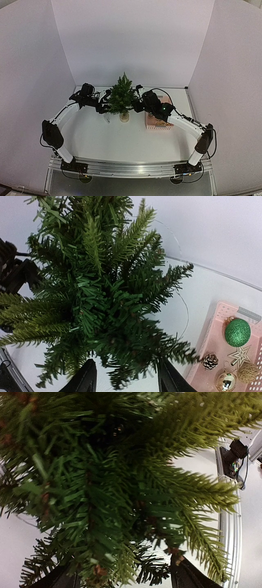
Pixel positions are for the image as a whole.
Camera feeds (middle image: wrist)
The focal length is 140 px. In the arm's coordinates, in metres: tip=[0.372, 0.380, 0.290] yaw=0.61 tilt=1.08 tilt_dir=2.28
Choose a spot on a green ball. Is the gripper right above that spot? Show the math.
Green ball: pixel (237, 333)
Spot straight below the gripper: (148, 375)
Error right in the picture ≈ 0.239 m
Error up in the picture ≈ 0.061 m
Picture right, in the arm's axes = (cos(yaw), sin(yaw)) = (cos(0.61), sin(0.61)) = (0.820, 0.573)
Picture up, in the arm's axes = (-sin(yaw), cos(yaw)) = (-0.573, 0.820)
Move = error right × picture right + error up × picture up = 0.239 × (0.820, 0.573) + 0.061 × (-0.573, 0.820) = (0.161, 0.187) m
Target = tip + move = (0.372, 0.380) + (0.161, 0.187) = (0.533, 0.567) m
Distance to move = √(0.161² + 0.187²) = 0.247 m
Lined up (within 0.02 m)? 0.247 ≥ 0.02, so no
